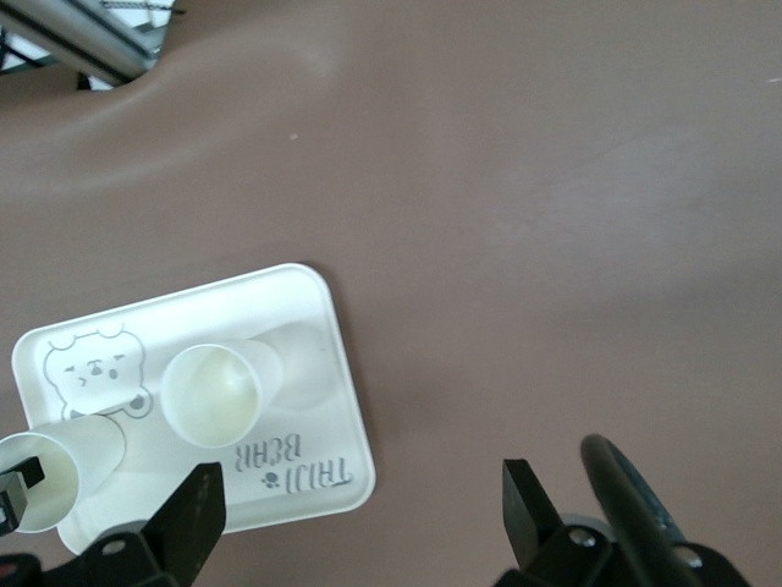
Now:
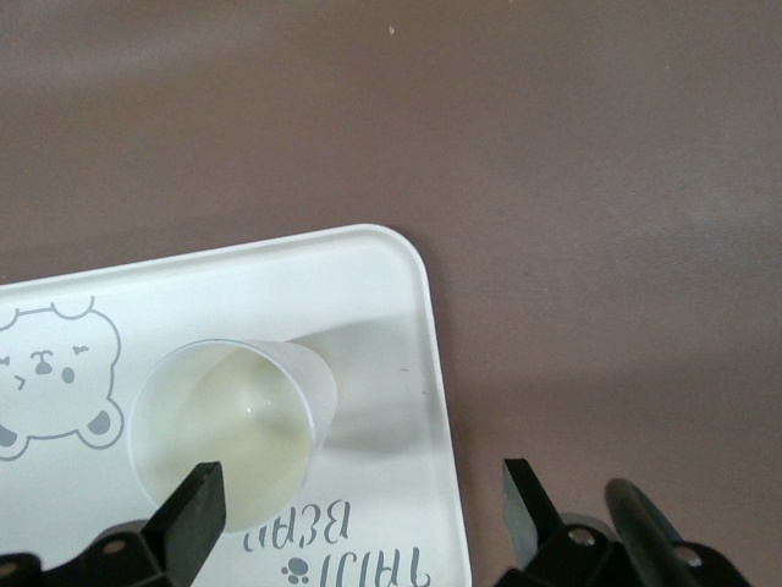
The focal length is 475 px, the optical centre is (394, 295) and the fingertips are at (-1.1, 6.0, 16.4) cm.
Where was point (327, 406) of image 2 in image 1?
[275, 376]
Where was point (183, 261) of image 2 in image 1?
[177, 296]
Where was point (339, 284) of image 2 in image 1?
[276, 300]
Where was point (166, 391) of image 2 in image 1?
[177, 379]
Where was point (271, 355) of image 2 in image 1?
[238, 350]
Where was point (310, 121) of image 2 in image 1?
[248, 199]
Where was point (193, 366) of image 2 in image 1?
[191, 361]
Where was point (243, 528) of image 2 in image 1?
[234, 456]
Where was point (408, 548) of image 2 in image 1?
[337, 458]
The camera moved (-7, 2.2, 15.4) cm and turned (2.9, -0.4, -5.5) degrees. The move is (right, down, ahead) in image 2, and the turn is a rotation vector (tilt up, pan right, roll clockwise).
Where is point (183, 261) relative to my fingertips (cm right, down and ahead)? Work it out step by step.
In image 1: (177, 296)
Lens distortion: small
Without the rotation = (177, 296) rotated by (-2.9, 0.4, 5.5) degrees = (181, 299)
Disparity in y = 299 - 261 = 38 px
Pixels from centre = 299 - 295 = 4 px
Depth = (focal length * move down - pixels from centre * move ahead) / disparity = (475 * 2.2 - 4 * 15.4) / 38 = (1045 - 61.6) / 38 = 983.4 / 38 = 25.9 cm
Right of the camera = (x - centre x) * depth / focal length = (183 - 394) * 25.9 / 475 = -11.5 cm
Down from the camera = (y - centre y) * depth / focal length = (261 - 295) * 25.9 / 475 = -1.9 cm
From the fingertips = (right, down, depth) - fingertips = (-11.5, -1.9, 25.9) - (-1.1, 6.0, 16.4) = (-10.4, -7.9, 9.5) cm
If I closed now, would that point be between the fingertips? no
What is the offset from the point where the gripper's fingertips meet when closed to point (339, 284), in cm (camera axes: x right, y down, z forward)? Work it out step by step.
In image 1: (276, 300)
Lens distortion: small
Without the rotation = (276, 300) rotated by (-2.9, 0.4, 5.5) degrees = (278, 313)
Disparity in x = 278 - 339 = -61 px
Pixels from centre = 278 - 394 = -116 px
Depth = (focal length * move right - pixels from centre * move ahead) / disparity = (475 * (-7) - (-116) * 15.4) / (-61) = (-3325 - (-1786.4)) / (-61) = -1538.6 / (-61) = 25.2 cm
Right of the camera = (x - centre x) * depth / focal length = (339 - 394) * 25.2 / 475 = -2.9 cm
Down from the camera = (y - centre y) * depth / focal length = (284 - 295) * 25.2 / 475 = -0.6 cm
From the fingertips = (right, down, depth) - fingertips = (-2.9, -0.6, 25.2) - (-1.1, 6.0, 16.4) = (-1.8, -6.6, 8.8) cm
If I closed now, would that point be between the fingertips? no
